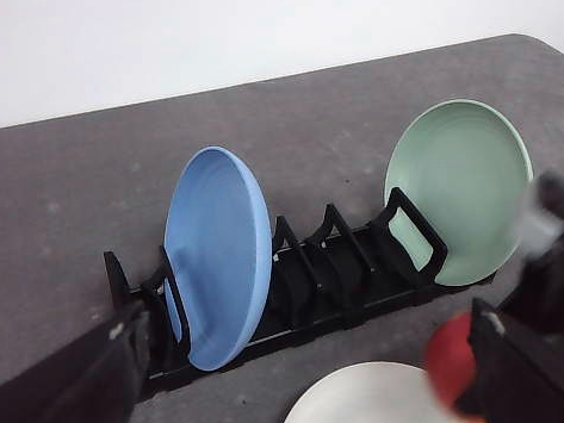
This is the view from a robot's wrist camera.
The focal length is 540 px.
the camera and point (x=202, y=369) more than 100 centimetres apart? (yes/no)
No
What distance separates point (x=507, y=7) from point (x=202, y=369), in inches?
35.9 inches
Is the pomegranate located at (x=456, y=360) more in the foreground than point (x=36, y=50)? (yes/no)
Yes
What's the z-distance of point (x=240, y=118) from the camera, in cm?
83.4 centimetres
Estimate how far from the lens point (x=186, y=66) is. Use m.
0.847 metres
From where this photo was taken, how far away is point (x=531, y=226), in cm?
37.9 centimetres
